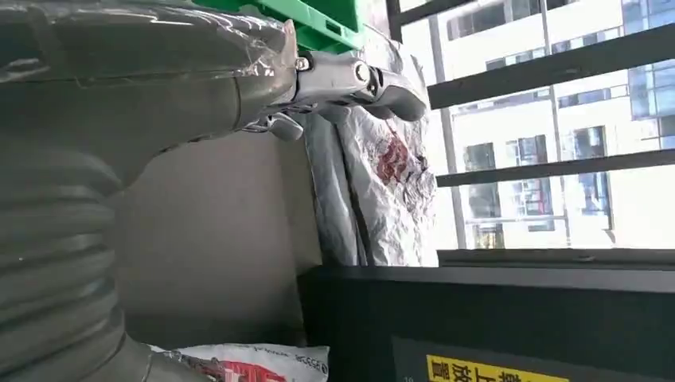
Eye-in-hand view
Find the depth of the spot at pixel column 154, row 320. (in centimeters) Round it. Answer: 19 centimeters
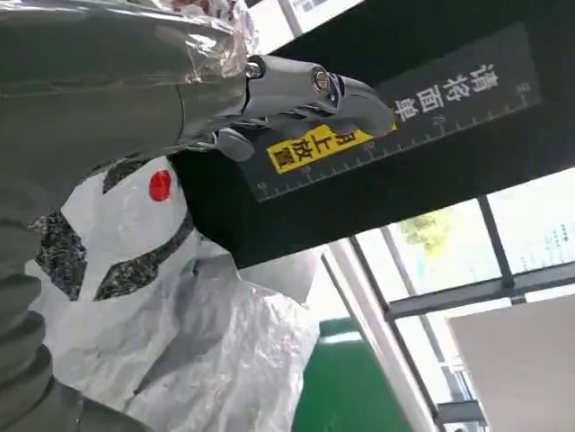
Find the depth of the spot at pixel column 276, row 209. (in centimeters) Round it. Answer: 29 centimeters
